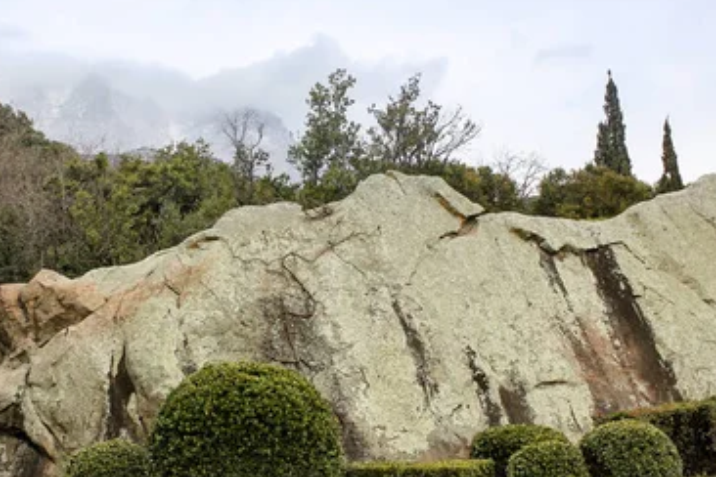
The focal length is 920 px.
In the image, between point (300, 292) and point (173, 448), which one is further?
point (300, 292)

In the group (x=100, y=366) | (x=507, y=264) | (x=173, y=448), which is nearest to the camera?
(x=173, y=448)

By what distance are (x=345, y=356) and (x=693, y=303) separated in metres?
6.77

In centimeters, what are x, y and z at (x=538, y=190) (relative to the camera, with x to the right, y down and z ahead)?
(537, -141, 2800)

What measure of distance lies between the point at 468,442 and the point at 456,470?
7.32ft

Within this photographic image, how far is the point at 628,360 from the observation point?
15026 mm

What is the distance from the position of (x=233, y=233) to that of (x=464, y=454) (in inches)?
185

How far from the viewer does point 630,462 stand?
10.6m

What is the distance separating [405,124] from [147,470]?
16366 millimetres

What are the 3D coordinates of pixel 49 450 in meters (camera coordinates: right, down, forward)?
(-4.11, 2.83, 12.01)

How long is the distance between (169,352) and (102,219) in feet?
24.1

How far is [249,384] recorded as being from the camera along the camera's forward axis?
9.90 meters

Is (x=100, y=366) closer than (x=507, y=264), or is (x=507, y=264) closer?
(x=100, y=366)

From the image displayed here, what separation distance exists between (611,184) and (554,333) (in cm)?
1131

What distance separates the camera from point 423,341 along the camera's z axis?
13.4 m

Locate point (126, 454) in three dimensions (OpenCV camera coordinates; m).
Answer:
(-2.64, 2.46, 10.29)

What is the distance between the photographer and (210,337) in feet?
41.4

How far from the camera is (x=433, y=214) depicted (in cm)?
1505

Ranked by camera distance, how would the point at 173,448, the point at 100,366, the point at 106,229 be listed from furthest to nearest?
1. the point at 106,229
2. the point at 100,366
3. the point at 173,448

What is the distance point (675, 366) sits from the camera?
49.7 feet

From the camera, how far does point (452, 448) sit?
12.6 m

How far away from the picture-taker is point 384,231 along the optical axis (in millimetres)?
14402
